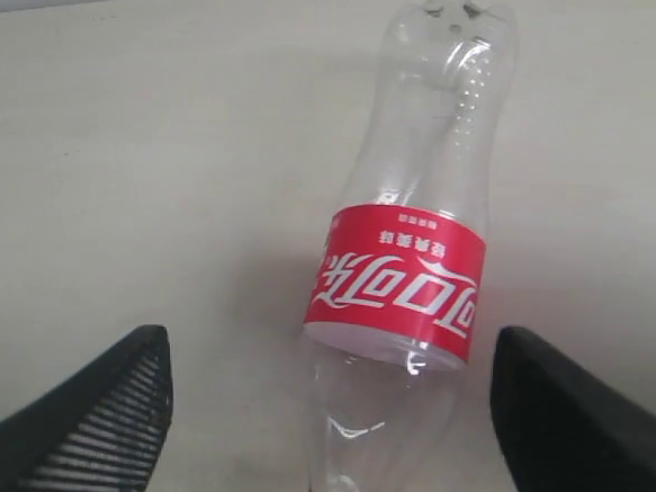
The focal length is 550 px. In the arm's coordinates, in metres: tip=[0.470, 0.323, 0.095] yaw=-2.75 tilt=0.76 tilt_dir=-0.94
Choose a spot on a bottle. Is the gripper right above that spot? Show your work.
Bottle: at (391, 312)
Spot straight below the gripper: (390, 401)
Error right in the image ~ 0.007 m
Error up in the image ~ 0.024 m
Image right, in the arm's axes = (cos(yaw), sin(yaw)) = (cos(-2.75), sin(-2.75)) = (-0.924, -0.382)
Image up, in the arm's axes = (-sin(yaw), cos(yaw)) = (0.382, -0.924)
Move = error right * image right + error up * image up = 0.007 * (-0.924, -0.382) + 0.024 * (0.382, -0.924) = (0.003, -0.025) m
Target = tip + move = (0.470, 0.323) + (0.003, -0.025) = (0.473, 0.298) m
Distance to move = sqrt(0.003**2 + (-0.025)**2) = 0.025 m
Lined up (within 0.02 m)? 0.025 >= 0.02, so no
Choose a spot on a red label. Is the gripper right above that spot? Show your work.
Red label: at (401, 270)
Spot straight below the gripper: (390, 401)
Error right in the image ~ 0.011 m
Error up in the image ~ 0.039 m
Image right, in the arm's axes = (cos(yaw), sin(yaw)) = (cos(-2.75), sin(-2.75)) = (-0.924, -0.382)
Image up, in the arm's axes = (-sin(yaw), cos(yaw)) = (0.382, -0.924)
Move = error right * image right + error up * image up = 0.011 * (-0.924, -0.382) + 0.039 * (0.382, -0.924) = (0.005, -0.040) m
Target = tip + move = (0.470, 0.323) + (0.005, -0.040) = (0.475, 0.283) m
Distance to move = sqrt(0.005**2 + (-0.040)**2) = 0.040 m
Lined up (within 0.02 m)? 0.040 >= 0.02, so no
